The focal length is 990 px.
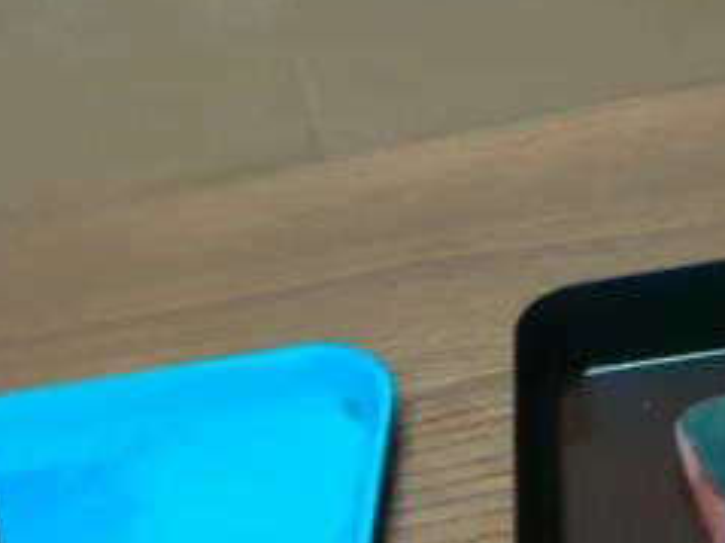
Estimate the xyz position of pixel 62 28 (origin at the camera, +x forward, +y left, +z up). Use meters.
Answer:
(0.644, 0.192, 0.158)

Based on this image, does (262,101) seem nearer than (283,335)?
No

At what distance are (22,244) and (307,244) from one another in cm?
22.3

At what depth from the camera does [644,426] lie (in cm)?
35.2

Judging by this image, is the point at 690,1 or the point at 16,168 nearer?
the point at 690,1

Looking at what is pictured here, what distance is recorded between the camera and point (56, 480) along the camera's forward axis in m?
0.434

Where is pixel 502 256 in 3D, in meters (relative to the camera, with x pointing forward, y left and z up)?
(0.488, -0.070, 0.008)

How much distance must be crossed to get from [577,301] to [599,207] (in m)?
0.143

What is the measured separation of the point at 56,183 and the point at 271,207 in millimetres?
183

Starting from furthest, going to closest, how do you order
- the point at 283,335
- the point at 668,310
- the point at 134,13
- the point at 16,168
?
the point at 16,168, the point at 134,13, the point at 283,335, the point at 668,310

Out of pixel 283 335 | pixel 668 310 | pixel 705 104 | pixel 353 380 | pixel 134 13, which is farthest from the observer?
pixel 134 13

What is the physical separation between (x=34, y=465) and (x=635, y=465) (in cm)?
25.7

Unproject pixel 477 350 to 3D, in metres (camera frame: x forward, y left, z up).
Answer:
(0.427, -0.051, -0.033)

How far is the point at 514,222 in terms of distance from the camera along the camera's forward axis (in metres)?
0.511

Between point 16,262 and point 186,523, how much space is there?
1.044 feet

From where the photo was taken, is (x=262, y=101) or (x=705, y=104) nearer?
(x=705, y=104)

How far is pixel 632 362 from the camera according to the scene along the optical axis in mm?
379

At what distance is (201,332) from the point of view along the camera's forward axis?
507 mm

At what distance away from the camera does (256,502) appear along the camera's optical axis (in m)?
0.386

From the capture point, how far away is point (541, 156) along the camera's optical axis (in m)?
0.568

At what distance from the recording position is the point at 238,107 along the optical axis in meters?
0.653

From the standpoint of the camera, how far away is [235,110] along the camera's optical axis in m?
0.654

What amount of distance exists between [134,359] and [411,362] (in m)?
0.148
